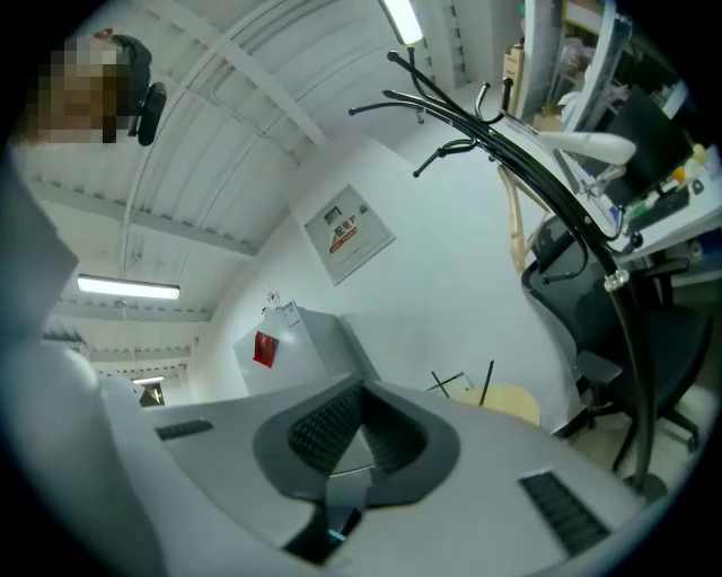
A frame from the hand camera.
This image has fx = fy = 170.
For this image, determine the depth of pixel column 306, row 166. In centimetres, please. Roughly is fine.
about 142 centimetres
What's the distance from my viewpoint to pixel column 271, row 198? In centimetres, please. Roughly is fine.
about 166 centimetres
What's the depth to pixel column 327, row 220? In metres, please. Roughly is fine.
about 1.19 metres
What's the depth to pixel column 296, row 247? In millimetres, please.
about 1563 millimetres
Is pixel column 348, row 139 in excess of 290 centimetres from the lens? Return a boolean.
false
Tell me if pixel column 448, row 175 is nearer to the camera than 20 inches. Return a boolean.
false
